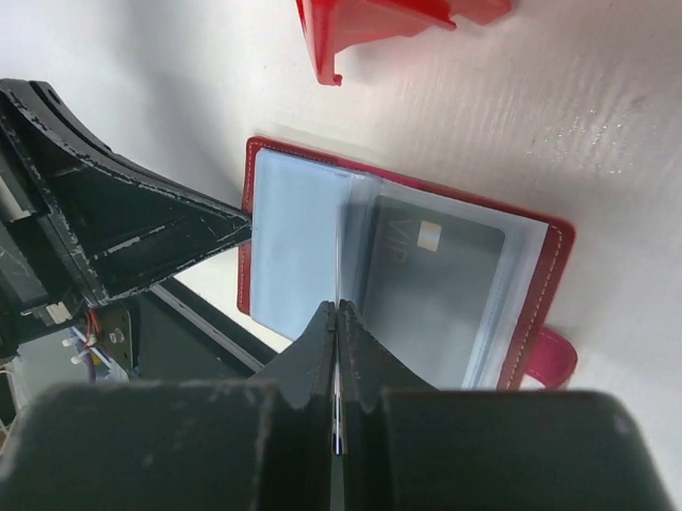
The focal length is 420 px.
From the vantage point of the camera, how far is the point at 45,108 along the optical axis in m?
0.18

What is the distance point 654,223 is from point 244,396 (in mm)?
141

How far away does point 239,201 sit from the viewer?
24.3cm

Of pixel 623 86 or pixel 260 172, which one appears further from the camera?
pixel 260 172

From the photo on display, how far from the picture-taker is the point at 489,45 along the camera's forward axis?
14.1 cm

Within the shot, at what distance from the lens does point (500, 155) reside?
14.9 centimetres

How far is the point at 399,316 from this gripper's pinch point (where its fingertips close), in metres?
0.05

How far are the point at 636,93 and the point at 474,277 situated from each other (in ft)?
0.26

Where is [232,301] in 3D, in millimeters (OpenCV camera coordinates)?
(-72, 28, 270)

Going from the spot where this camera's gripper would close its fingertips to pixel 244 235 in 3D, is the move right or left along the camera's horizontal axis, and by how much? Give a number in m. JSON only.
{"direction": "left", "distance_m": 0.051}

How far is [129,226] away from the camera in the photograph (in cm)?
19.9

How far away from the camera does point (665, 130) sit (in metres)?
0.12

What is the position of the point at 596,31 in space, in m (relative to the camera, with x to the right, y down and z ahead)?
(0.075, -0.067, 0.123)

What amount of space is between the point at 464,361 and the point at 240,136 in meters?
0.16

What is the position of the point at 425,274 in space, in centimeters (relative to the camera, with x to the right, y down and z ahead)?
(3.5, 0.7, 17.7)

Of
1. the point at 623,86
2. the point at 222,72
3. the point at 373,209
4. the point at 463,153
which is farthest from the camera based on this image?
the point at 222,72

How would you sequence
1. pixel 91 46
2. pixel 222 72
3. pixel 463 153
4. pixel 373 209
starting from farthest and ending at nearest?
1. pixel 91 46
2. pixel 222 72
3. pixel 373 209
4. pixel 463 153

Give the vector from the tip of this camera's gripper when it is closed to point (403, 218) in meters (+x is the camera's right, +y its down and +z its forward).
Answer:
(0.027, -0.034, 0.028)

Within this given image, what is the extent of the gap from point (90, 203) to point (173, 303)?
15.2cm

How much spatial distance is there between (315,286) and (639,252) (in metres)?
0.13

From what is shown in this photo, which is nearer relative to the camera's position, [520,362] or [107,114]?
[520,362]

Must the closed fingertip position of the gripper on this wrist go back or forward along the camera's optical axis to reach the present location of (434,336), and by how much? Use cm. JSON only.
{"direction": "forward", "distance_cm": 3.3}

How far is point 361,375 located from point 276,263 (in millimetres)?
135

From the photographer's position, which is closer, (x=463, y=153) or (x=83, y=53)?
(x=463, y=153)

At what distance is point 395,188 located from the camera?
0.582 ft

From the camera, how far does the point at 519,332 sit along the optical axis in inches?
6.31

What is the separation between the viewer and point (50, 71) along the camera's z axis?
331 millimetres
